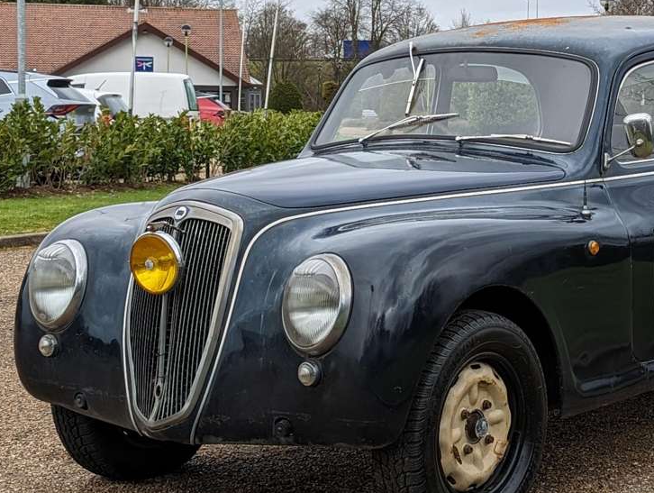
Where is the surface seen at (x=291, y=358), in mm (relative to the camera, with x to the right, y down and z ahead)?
(-112, 356, 4393)

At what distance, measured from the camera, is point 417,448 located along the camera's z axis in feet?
14.5

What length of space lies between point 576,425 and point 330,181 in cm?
213

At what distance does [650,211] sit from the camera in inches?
212

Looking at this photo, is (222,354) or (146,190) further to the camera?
(146,190)

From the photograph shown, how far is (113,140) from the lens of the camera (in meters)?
18.8

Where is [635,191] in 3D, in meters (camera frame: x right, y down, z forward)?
(1.23, -0.22, 5.39)

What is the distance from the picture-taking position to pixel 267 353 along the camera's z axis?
4.43 meters

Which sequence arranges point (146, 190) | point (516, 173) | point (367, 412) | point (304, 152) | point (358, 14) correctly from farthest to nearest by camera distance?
1. point (358, 14)
2. point (146, 190)
3. point (304, 152)
4. point (516, 173)
5. point (367, 412)

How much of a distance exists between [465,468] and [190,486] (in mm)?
1330

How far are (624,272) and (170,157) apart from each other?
14974mm

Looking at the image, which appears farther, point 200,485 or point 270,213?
point 200,485

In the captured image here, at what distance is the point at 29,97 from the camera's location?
20.9 meters

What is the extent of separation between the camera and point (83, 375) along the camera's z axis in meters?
4.95

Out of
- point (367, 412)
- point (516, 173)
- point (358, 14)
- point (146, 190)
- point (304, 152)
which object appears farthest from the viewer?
point (358, 14)

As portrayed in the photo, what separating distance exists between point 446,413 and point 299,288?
25.6 inches

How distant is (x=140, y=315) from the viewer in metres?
4.81

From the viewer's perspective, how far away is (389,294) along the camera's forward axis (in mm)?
4337

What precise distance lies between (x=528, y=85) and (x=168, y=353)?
1.92 m

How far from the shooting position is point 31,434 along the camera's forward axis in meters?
6.31

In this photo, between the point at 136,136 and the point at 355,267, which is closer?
the point at 355,267

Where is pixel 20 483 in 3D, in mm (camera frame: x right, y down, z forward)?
(-1205, 935, 5525)

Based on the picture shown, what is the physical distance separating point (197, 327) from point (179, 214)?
42cm
